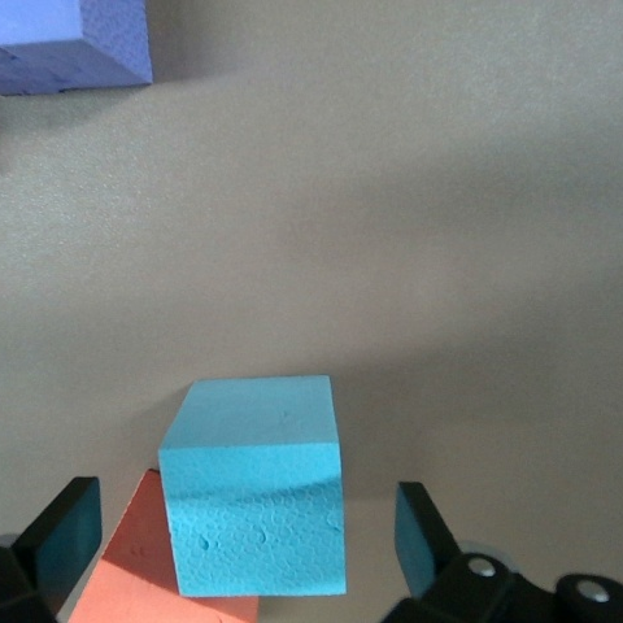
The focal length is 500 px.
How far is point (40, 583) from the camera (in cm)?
11.4
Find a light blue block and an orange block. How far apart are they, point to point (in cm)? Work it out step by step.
Light blue block: pixel (248, 454), depth ≈ 16.2 cm
Orange block: pixel (134, 587), depth ≈ 17.8 cm
Gap in the image plane ≈ 6.7 cm
Depth gap = 17.8 − 16.2 = 1.6 cm
Total distance = √(gap in the image plane² + depth gap²) = √(6.7² + 1.6²) = 6.9 cm
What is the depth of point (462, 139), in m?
0.19
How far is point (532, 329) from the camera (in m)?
0.21
